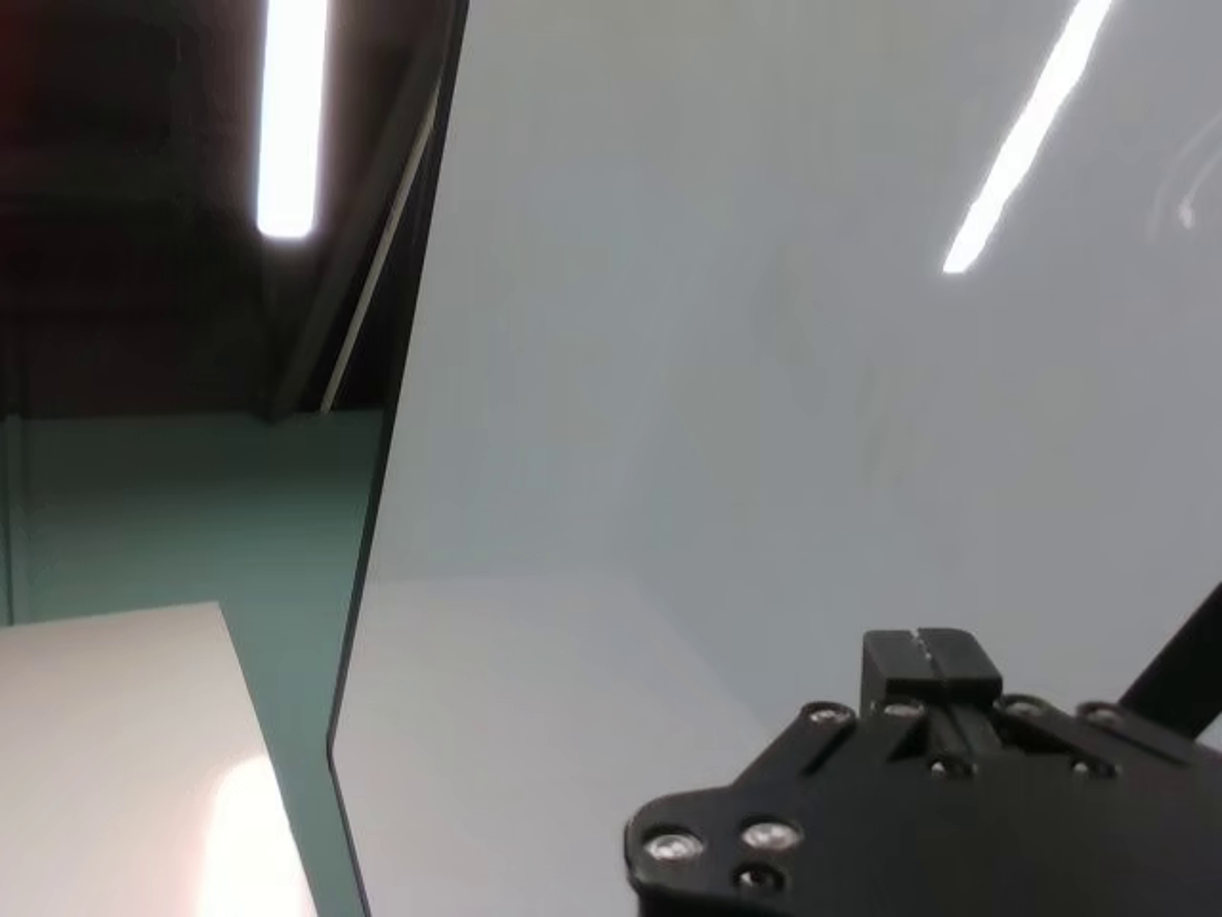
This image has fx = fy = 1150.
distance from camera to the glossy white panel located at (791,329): 34 cm.
